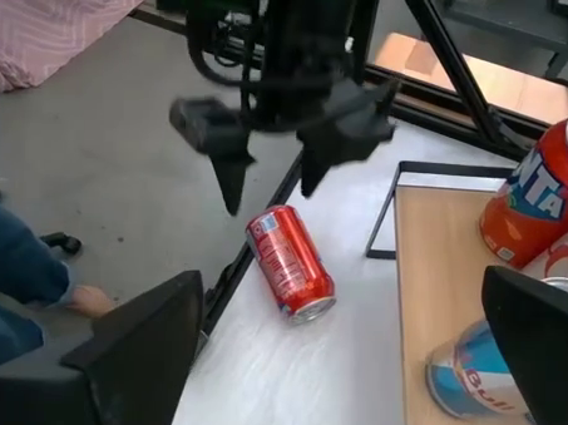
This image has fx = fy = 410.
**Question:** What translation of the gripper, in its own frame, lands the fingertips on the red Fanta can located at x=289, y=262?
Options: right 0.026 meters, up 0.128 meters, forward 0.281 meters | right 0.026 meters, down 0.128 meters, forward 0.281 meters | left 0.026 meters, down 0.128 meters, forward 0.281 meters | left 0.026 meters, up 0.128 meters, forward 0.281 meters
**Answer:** left 0.026 meters, down 0.128 meters, forward 0.281 meters

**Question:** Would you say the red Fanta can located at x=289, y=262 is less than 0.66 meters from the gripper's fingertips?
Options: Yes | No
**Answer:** Yes

